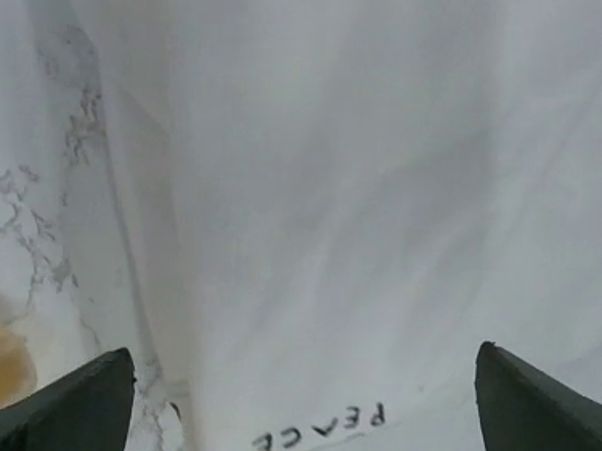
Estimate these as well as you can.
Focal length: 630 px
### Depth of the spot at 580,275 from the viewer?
The depth is 23.1 cm.

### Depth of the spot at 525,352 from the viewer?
The depth is 23.8 cm.

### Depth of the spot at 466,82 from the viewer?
The depth is 18.8 cm.

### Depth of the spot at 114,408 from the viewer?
The depth is 13.0 cm.

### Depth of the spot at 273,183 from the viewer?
The depth is 17.9 cm.

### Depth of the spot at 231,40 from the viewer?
The depth is 16.3 cm.

